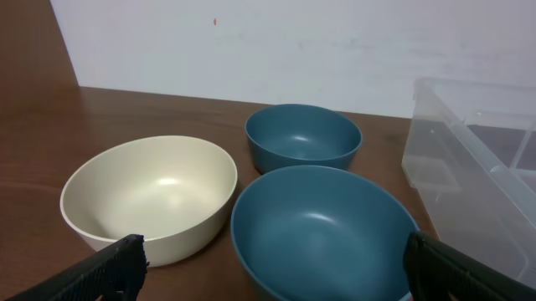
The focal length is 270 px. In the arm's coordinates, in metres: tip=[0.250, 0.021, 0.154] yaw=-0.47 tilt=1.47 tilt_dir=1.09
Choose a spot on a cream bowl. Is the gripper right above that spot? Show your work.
Cream bowl: at (152, 189)
Spot straight below the gripper: below the picture
Offset right in the picture ≈ -0.141 m
Offset up in the picture ≈ 0.209 m
Picture right, in the arm's axes = (cos(yaw), sin(yaw)) = (cos(-0.47), sin(-0.47)) = (0.892, -0.453)
Picture up, in the arm's axes = (-sin(yaw), cos(yaw)) = (0.453, 0.892)
Move = offset right × picture right + offset up × picture up = -0.141 × (0.892, -0.453) + 0.209 × (0.453, 0.892) = (-0.031, 0.250) m
Target = tip + move = (0.250, 0.021) + (-0.031, 0.250) = (0.219, 0.271) m
Length of the move = √((-0.031)² + 0.250²) = 0.252 m
Lined up (within 0.02 m)? 0.252 ≥ 0.02, so no
